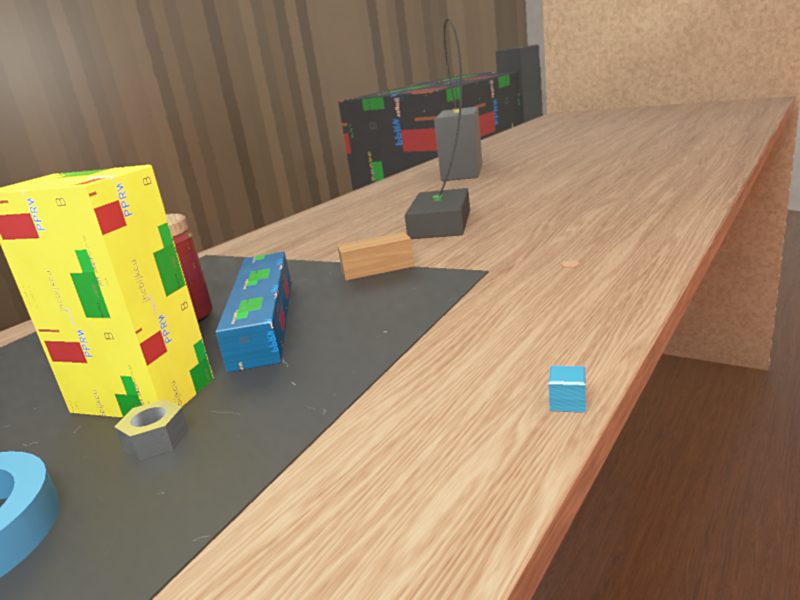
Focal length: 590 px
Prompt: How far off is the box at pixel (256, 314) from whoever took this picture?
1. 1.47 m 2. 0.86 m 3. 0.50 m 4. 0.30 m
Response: 3

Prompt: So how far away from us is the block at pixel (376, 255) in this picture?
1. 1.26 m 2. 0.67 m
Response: 2

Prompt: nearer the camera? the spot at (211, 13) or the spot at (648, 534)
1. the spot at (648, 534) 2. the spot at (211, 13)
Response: 1

